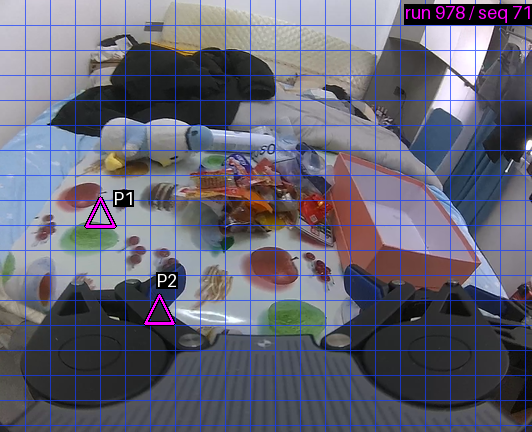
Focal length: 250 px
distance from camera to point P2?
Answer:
7.3 centimeters
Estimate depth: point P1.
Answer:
38.5 centimeters
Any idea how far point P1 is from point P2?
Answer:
41.3 centimeters
